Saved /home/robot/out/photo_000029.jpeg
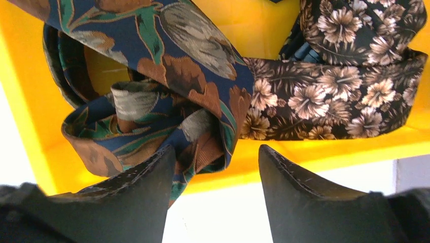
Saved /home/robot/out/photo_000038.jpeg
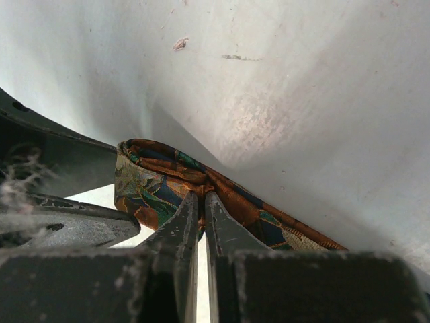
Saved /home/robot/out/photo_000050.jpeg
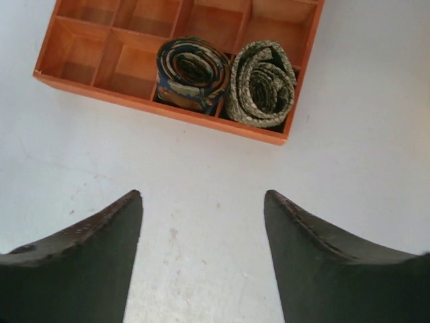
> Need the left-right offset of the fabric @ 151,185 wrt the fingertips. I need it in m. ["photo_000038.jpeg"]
0.027 meters left
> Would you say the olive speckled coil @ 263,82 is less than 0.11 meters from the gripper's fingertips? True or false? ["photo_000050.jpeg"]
False
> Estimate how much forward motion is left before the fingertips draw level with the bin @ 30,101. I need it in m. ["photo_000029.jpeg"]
Approximately 0.016 meters
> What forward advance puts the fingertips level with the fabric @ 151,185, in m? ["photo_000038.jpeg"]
Approximately 0.007 meters
